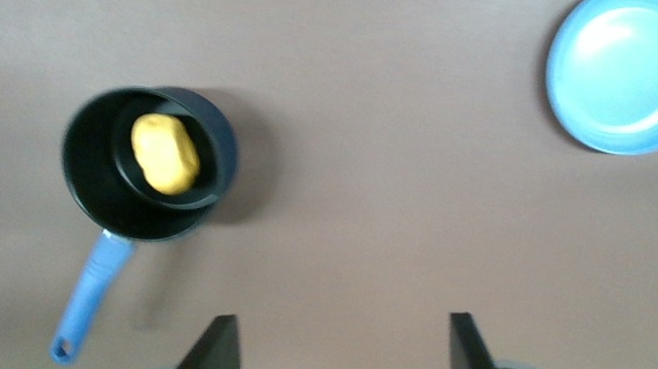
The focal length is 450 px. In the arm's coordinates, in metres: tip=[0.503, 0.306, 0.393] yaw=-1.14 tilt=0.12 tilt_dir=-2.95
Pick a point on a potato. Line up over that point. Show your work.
Potato: at (166, 155)
Going straight down, the gripper lands at: (370, 138)
Gap right in the image ≈ -0.227 m
Gap up in the image ≈ -0.008 m
Image right, in the arm's axes = (cos(yaw), sin(yaw)) = (cos(-1.14), sin(-1.14)) = (0.418, -0.909)
Image up, in the arm's axes = (-sin(yaw), cos(yaw)) = (0.909, 0.418)
Move = gap right * image right + gap up * image up = -0.227 * (0.418, -0.909) + (-0.008) * (0.909, 0.418) = (-0.102, 0.203) m
Goal = tip + move = (0.503, 0.306) + (-0.102, 0.203) = (0.401, 0.509) m
Length of the move = sqrt((-0.102)^2 + 0.203^2) = 0.227 m
Lined up before the move (within 0.02 m)? 0.227 >= 0.02, so no
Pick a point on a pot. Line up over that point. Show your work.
Pot: at (79, 124)
Going straight down, the gripper lands at: (370, 138)
Gap right in the image ≈ -0.302 m
Gap up in the image ≈ 0.032 m
Image right, in the arm's axes = (cos(yaw), sin(yaw)) = (cos(-1.14), sin(-1.14)) = (0.418, -0.909)
Image up, in the arm's axes = (-sin(yaw), cos(yaw)) = (0.909, 0.418)
Move = gap right * image right + gap up * image up = -0.302 * (0.418, -0.909) + 0.032 * (0.909, 0.418) = (-0.097, 0.288) m
Goal = tip + move = (0.503, 0.306) + (-0.097, 0.288) = (0.406, 0.594) m
Length of the move = sqrt((-0.097)^2 + 0.288^2) = 0.304 m
Lined up before the move (within 0.02 m)? 0.304 >= 0.02, so no
